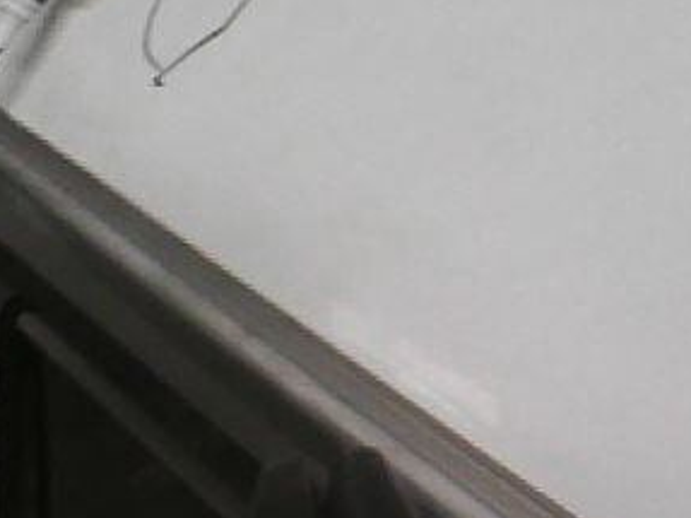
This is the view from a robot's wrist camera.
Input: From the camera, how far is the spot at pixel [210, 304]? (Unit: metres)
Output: 0.365 m
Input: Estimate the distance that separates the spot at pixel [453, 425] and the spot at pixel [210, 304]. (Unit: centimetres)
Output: 9.3 cm
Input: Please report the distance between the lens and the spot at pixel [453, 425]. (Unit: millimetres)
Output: 312 mm
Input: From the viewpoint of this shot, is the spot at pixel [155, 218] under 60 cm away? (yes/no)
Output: Yes
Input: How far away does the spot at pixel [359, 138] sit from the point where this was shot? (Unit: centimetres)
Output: 36.4 cm
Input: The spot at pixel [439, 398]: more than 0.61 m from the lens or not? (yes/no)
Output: No
